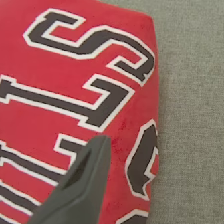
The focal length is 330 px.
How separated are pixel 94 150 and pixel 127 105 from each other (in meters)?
0.061

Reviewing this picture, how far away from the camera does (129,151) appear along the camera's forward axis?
0.157m

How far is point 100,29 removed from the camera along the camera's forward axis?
0.557ft

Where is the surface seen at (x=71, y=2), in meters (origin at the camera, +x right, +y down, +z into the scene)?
(-0.019, -0.056, 0.178)

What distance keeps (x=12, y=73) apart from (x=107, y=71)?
0.048 meters

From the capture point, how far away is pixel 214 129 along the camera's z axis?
199 millimetres

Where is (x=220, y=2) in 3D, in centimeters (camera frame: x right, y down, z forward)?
(8.8, -9.1, 25.9)

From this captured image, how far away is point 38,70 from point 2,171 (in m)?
0.053

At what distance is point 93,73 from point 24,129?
43mm

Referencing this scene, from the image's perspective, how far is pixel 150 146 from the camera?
0.566 feet

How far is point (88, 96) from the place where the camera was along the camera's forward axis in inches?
6.37

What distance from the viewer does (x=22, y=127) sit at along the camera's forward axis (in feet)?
0.562

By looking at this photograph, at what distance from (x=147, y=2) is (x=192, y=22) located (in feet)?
0.152

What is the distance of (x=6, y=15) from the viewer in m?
0.182

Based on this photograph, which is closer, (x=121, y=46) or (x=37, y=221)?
(x=37, y=221)

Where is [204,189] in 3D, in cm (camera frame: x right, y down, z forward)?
(5.3, 4.5, 18.2)

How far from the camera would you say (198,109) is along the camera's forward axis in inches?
8.22

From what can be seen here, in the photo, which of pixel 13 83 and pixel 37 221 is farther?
pixel 13 83

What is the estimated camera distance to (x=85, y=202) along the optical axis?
0.286ft

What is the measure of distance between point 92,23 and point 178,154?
0.291 ft

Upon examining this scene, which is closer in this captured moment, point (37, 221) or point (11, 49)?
point (37, 221)
